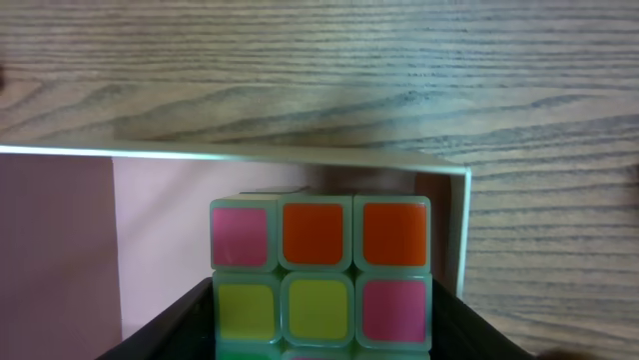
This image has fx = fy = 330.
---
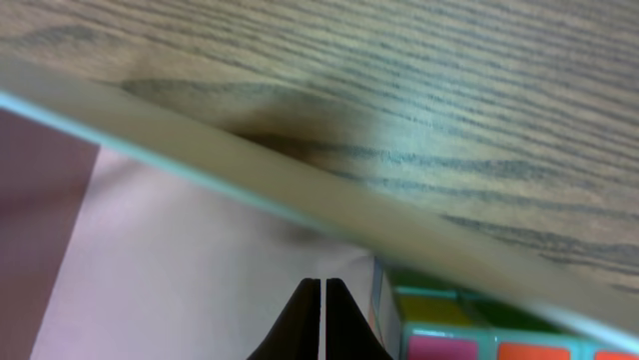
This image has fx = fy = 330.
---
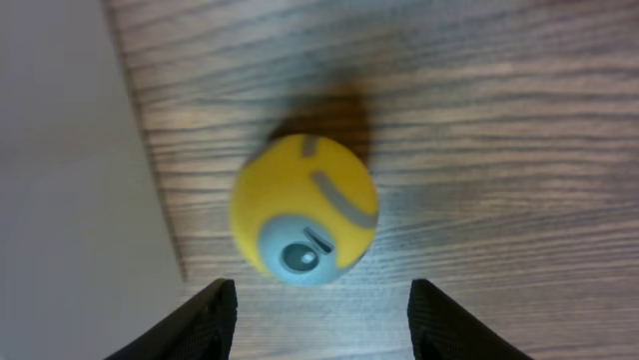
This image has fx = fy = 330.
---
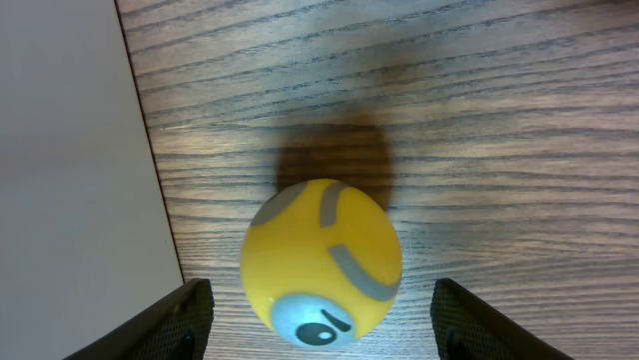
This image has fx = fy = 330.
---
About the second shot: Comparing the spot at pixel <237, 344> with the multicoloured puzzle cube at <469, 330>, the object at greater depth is the spot at pixel <237, 344>.
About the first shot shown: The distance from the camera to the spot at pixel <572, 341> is 7 in.
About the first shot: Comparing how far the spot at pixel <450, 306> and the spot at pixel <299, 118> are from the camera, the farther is the spot at pixel <299, 118>.
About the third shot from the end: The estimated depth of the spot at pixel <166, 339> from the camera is 5 in.
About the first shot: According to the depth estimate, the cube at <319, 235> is 3 in from the camera.
